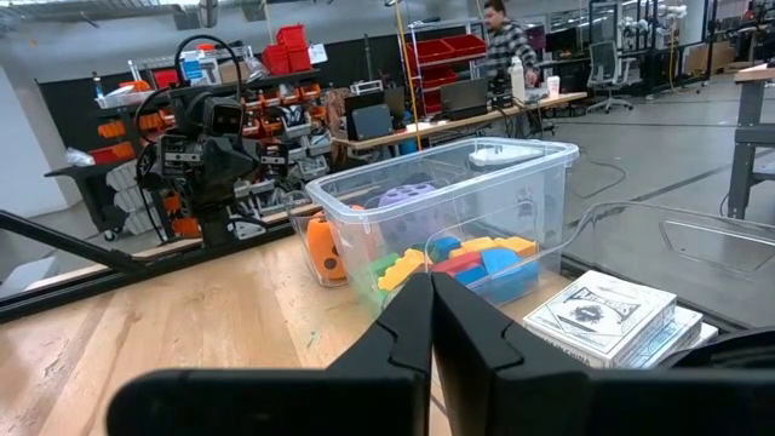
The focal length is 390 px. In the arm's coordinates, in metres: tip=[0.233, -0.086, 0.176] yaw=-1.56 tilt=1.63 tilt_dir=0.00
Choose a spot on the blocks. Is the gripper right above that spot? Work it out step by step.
Blocks: pixel (466, 262)
Going straight down, the gripper lands: below the image
Error right in the image ~ 0.046 m
Error up in the image ~ 0.241 m
Image right, in the arm's axes = (cos(yaw), sin(yaw)) = (cos(-1.56), sin(-1.56)) = (0.011, -1.000)
Image up, in the arm's axes = (-sin(yaw), cos(yaw)) = (1.000, 0.011)
Move = error right * image right + error up * image up = 0.046 * (0.011, -1.000) + 0.241 * (1.000, 0.011) = (0.242, -0.043) m
Goal = tip + move = (0.233, -0.086) + (0.242, -0.043) = (0.475, -0.129) m
Length of the move = sqrt(0.242**2 + (-0.043)**2) = 0.246 m
Lined up (within 0.02 m)? 0.246 >= 0.02, so no
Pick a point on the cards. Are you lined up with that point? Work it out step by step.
Cards: pixel (612, 311)
Going straight down, the gripper lands: below the image
Error right in the image ~ 0.132 m
Error up in the image ~ 0.149 m
Image right, in the arm's axes = (cos(yaw), sin(yaw)) = (cos(-1.56), sin(-1.56)) = (0.011, -1.000)
Image up, in the arm's axes = (-sin(yaw), cos(yaw)) = (1.000, 0.011)
Move = error right * image right + error up * image up = 0.132 * (0.011, -1.000) + 0.149 * (1.000, 0.011) = (0.150, -0.130) m
Goal = tip + move = (0.233, -0.086) + (0.150, -0.130) = (0.383, -0.216) m
Length of the move = sqrt(0.150**2 + (-0.130)**2) = 0.198 m
Lined up (within 0.02 m)? 0.198 >= 0.02, so no
